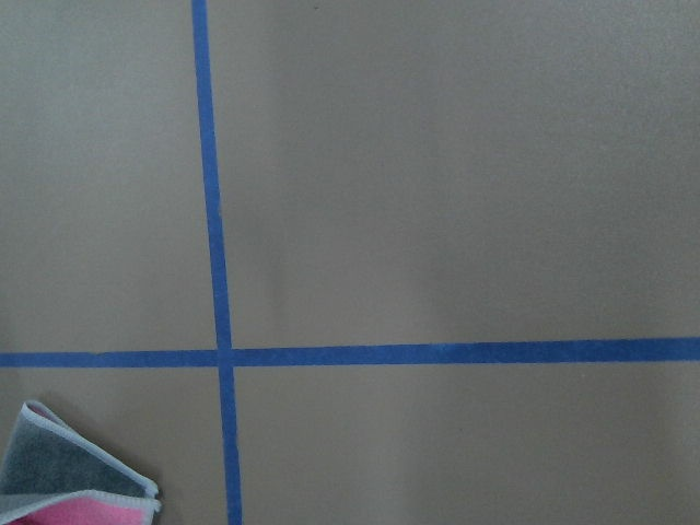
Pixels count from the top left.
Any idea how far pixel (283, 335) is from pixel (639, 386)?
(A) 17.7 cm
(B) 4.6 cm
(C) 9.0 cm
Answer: (A)
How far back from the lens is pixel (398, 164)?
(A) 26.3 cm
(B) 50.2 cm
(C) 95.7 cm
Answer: (A)
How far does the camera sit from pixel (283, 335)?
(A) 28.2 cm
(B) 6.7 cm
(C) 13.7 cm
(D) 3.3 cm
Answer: (A)
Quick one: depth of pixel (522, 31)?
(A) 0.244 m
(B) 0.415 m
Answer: (A)
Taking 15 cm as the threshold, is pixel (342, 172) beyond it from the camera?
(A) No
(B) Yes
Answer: (B)
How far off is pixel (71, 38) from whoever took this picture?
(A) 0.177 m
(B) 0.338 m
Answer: (B)
